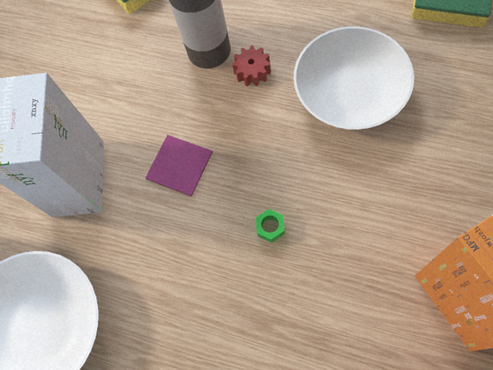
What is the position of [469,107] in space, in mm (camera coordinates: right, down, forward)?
(277, -96, 645)

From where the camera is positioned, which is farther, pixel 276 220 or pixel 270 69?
pixel 270 69

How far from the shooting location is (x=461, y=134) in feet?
2.079

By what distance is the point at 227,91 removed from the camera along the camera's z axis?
686 millimetres

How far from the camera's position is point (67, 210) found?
2.060 ft

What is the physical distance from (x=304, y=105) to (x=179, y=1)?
187mm

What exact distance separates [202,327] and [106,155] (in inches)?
9.94

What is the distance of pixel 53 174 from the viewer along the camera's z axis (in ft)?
1.715

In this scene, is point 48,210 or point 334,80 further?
point 334,80

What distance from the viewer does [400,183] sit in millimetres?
620

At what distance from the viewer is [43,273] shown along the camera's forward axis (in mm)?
608

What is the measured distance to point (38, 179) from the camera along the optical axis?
1.742 ft

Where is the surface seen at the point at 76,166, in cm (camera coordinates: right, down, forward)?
(-18.8, -2.0, 57.7)

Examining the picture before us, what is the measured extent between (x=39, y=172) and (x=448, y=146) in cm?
46.6

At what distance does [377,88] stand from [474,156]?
14.5 centimetres

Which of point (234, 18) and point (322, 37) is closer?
point (322, 37)

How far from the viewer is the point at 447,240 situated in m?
0.591
